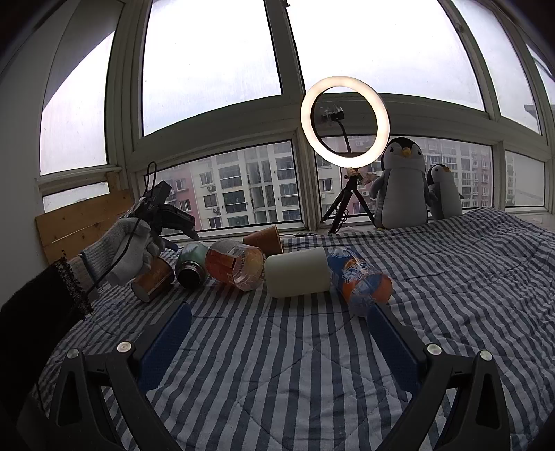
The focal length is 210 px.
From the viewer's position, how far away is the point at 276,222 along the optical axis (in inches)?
30.83

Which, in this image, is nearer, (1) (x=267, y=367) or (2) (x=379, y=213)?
(1) (x=267, y=367)

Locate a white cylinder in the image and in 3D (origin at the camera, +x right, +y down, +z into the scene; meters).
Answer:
(298,274), at (0.032, 0.052, 0.324)

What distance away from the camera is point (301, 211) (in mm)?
733

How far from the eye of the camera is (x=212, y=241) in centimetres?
72.7

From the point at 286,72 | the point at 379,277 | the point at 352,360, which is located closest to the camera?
the point at 352,360

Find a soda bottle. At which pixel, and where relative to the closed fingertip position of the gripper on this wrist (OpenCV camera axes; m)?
(359, 278), offset (0.102, 0.011, 0.124)

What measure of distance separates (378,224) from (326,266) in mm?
400

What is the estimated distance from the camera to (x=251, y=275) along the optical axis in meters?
0.380

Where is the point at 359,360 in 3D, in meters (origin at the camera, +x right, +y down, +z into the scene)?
(0.090, 0.132, 0.197)

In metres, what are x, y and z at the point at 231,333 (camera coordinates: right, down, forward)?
(-0.065, 0.130, 0.276)

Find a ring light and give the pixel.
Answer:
(345, 121)

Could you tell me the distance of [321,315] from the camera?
288 mm

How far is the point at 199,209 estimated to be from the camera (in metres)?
0.810

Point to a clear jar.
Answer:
(234, 264)

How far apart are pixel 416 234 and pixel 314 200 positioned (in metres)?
0.341

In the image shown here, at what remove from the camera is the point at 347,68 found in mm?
543

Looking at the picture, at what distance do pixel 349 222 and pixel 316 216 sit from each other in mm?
118

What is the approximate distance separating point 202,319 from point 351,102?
682 mm

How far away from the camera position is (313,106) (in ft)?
1.677

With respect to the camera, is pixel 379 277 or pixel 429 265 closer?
pixel 379 277
